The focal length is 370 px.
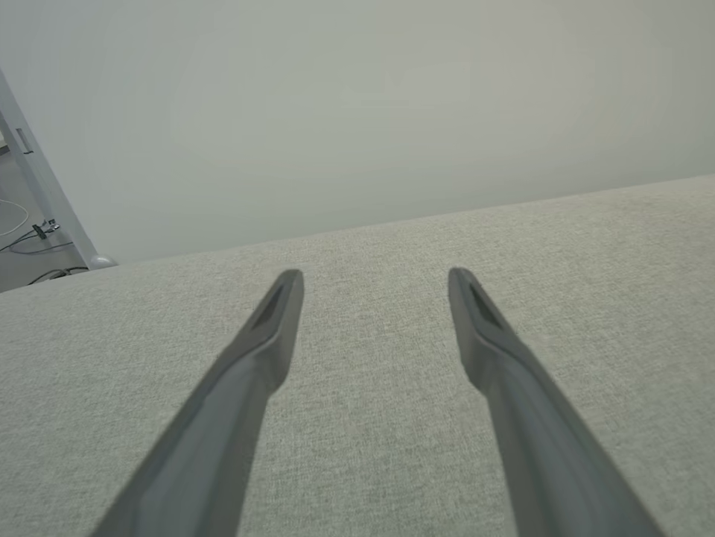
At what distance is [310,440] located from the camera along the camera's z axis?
176mm

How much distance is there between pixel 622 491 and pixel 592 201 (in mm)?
399

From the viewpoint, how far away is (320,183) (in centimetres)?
56.0

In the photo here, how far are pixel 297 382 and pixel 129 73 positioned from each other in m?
0.476

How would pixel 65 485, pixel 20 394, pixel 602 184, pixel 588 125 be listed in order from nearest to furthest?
pixel 65 485, pixel 20 394, pixel 588 125, pixel 602 184

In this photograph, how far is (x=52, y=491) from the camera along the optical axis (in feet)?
0.547

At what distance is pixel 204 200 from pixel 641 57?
683 mm

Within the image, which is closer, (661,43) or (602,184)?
(661,43)

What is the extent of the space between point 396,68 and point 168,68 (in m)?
0.296

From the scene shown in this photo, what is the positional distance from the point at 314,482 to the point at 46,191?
62.2 cm

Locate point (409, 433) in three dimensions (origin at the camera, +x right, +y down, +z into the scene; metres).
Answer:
(0.025, 0.078, 0.174)

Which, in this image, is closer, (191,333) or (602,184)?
(191,333)

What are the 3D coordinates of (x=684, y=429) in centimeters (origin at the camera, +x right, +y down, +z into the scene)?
(15.0, 7.4, 16.0)

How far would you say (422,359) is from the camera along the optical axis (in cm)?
20.8

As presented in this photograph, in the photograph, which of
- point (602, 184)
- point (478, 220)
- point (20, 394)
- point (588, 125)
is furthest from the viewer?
point (602, 184)

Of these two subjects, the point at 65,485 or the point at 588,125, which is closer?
the point at 65,485

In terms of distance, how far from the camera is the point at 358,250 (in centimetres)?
31.9

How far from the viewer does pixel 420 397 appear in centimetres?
18.9

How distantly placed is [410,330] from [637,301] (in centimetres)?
14.8

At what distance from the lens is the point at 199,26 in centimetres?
42.8

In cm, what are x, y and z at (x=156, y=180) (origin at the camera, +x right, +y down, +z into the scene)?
(-29.9, -13.3, 53.6)

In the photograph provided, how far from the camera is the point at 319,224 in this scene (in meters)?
0.603

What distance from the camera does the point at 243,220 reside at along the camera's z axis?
0.587 metres
